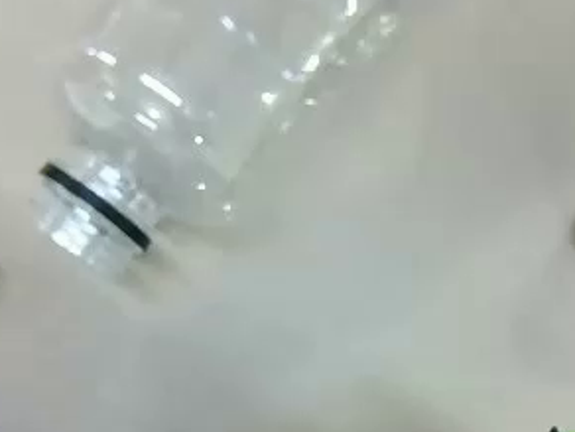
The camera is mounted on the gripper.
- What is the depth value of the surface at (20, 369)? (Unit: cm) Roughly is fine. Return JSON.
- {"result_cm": 24}
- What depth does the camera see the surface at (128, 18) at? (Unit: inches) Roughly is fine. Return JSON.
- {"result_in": 11}
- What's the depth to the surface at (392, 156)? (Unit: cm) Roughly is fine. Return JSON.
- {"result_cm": 27}
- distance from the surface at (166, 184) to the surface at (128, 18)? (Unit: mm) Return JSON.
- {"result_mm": 69}
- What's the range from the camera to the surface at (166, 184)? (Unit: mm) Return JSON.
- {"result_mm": 257}
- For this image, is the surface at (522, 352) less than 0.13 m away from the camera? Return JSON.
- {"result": false}
